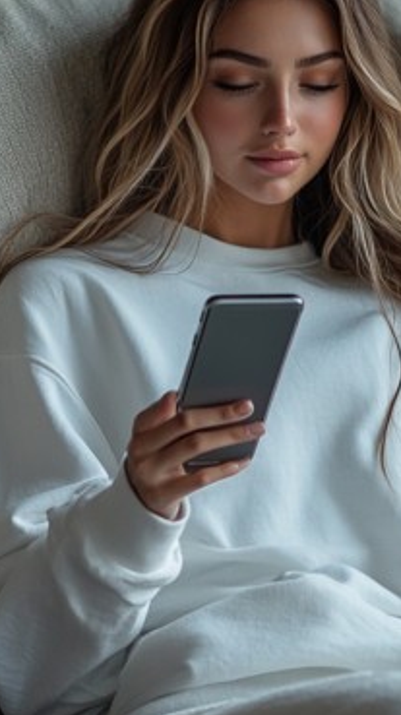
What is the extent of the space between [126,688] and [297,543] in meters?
0.19

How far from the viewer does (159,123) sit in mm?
1895

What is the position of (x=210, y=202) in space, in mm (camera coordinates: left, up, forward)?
(-9, 139, 1942)

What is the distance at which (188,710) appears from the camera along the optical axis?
164 cm

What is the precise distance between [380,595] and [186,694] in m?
0.20

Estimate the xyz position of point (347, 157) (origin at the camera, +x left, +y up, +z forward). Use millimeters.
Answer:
(-132, 179, 1946)

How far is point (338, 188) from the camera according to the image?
6.40ft

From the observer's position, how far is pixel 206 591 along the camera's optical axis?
1.75 m

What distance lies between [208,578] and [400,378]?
0.28m

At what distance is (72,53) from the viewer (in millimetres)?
1997

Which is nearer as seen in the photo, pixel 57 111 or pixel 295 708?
pixel 295 708

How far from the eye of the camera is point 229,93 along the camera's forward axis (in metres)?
1.89

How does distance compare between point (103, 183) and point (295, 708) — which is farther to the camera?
point (103, 183)

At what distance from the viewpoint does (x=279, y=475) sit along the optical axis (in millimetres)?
1818

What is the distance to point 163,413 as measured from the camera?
5.24 feet

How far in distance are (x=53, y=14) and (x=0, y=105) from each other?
5.5 inches

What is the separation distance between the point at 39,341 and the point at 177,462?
261mm

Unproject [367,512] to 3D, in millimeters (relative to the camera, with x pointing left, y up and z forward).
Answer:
(-142, -132, 1836)

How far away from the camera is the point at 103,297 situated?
6.09ft

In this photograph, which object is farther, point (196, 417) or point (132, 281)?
point (132, 281)

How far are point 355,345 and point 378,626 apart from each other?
0.95 ft
